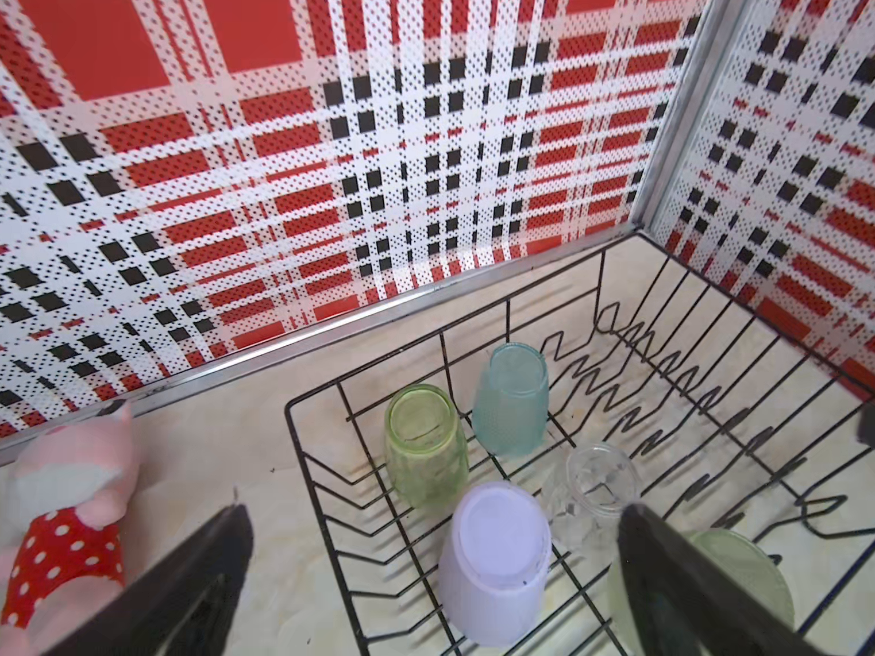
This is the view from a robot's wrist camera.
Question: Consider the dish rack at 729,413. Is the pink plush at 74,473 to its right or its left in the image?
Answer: left

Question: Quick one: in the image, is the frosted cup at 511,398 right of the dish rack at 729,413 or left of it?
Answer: left

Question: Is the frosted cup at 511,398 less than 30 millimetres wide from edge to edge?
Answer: no

